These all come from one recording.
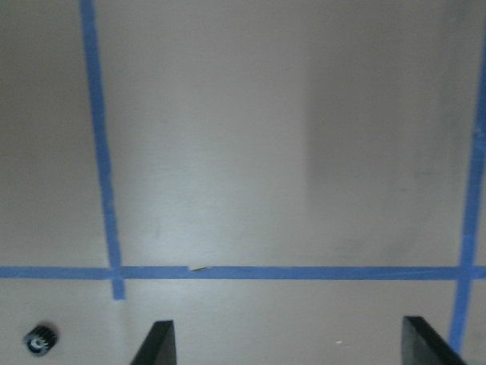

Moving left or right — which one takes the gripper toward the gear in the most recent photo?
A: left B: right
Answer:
A
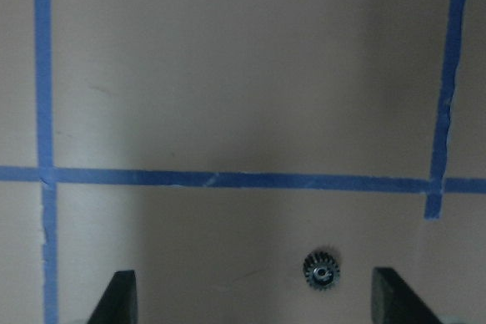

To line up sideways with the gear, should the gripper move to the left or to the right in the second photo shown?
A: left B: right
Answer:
B
